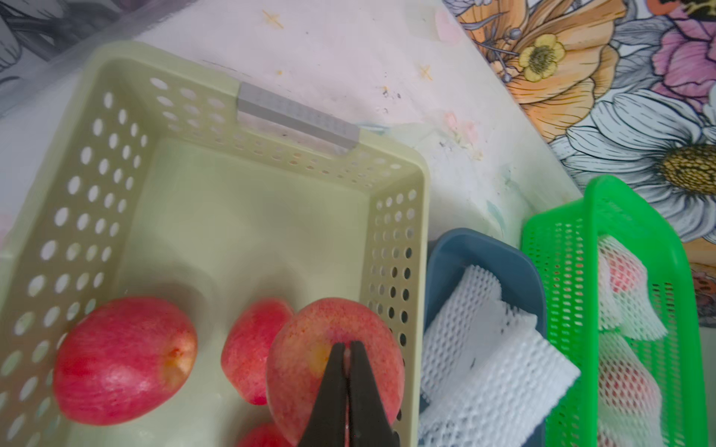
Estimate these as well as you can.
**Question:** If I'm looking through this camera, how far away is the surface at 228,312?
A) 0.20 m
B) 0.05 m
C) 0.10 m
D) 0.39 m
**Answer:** A

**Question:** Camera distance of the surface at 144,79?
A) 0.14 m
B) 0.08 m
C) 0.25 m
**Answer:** A

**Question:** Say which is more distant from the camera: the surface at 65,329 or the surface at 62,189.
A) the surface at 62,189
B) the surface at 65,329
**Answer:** B

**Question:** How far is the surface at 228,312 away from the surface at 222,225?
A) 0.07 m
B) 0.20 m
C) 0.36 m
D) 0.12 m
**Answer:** A

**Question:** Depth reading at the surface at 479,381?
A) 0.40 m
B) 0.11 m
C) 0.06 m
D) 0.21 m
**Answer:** D

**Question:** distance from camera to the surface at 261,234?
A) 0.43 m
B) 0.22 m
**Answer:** B

